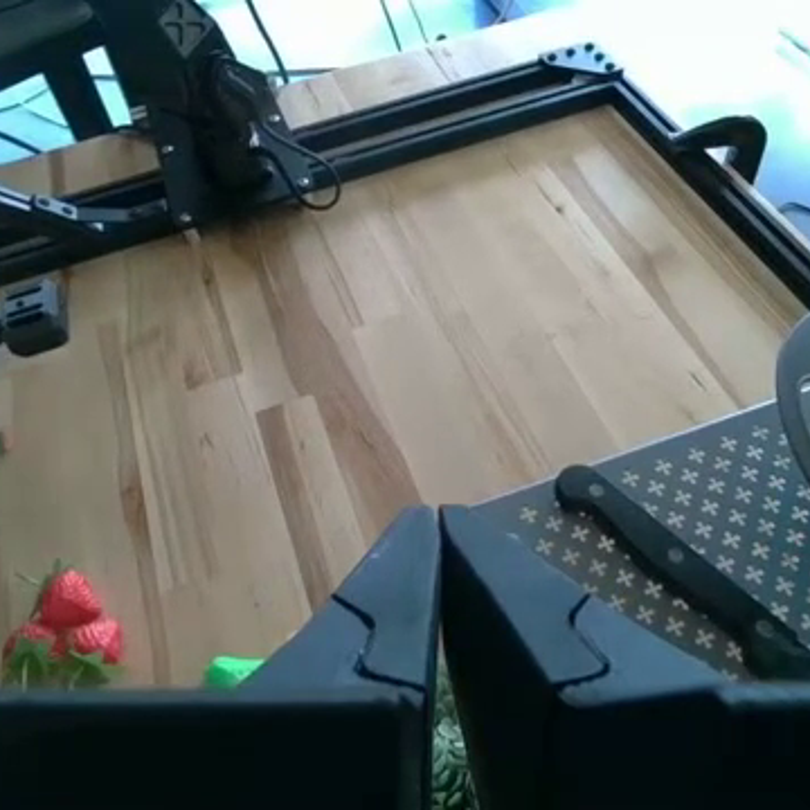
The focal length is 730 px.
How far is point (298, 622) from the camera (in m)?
0.432
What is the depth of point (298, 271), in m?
0.608
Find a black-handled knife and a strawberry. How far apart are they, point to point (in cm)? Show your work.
Black-handled knife: at (779, 660), depth ≈ 26.0 cm
Strawberry: at (70, 606), depth ≈ 42.6 cm
Gap in the image plane ≈ 32.6 cm
Depth gap = 42.6 − 26.0 = 16.6 cm
Distance = √(gap in the image plane² + depth gap²) = √(32.6² + 16.6²) = 36.6 cm
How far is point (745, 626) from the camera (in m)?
0.267
